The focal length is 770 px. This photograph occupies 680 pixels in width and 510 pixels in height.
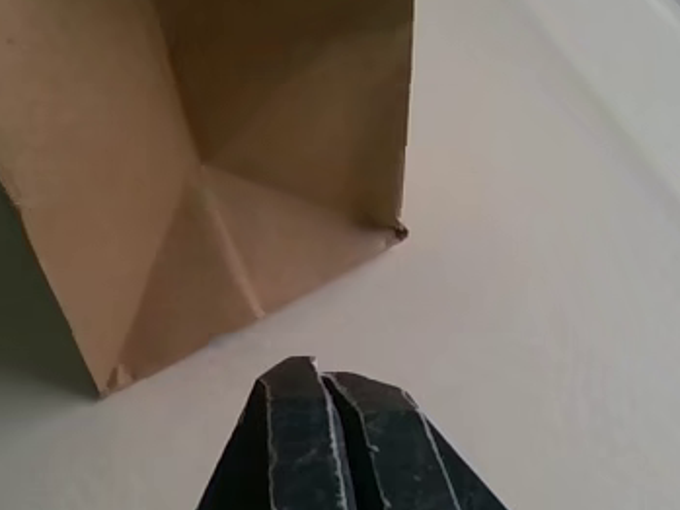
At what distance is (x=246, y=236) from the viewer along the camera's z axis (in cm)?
21.1

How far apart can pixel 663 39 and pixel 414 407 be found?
24.0cm

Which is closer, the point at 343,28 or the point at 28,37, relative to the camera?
the point at 28,37

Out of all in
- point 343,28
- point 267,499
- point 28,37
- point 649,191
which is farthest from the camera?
point 649,191

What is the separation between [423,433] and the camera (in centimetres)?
7.5

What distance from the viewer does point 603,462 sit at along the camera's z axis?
20.6 centimetres

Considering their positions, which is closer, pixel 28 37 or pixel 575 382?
pixel 28 37

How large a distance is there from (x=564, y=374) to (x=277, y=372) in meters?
0.150

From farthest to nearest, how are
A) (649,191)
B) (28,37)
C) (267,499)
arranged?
(649,191) > (28,37) > (267,499)

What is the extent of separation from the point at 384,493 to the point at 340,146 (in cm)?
14.4

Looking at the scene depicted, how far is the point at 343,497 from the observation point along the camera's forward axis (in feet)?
0.218

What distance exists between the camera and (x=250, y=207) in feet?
0.693

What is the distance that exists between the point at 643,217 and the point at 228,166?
12.9cm

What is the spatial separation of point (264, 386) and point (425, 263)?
0.153m

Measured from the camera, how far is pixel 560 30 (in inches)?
10.87

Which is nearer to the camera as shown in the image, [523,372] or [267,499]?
[267,499]

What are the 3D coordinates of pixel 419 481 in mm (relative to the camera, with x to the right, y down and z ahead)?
(7, 20, 69)

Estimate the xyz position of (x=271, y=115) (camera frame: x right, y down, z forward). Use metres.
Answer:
(-0.017, -0.034, 0.193)

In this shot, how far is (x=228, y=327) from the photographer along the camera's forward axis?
8.21 inches

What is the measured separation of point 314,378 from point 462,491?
2.0 cm

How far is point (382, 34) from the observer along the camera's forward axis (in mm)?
177

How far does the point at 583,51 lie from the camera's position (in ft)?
0.895

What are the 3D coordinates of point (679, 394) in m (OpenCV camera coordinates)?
(0.092, 0.038, 0.218)
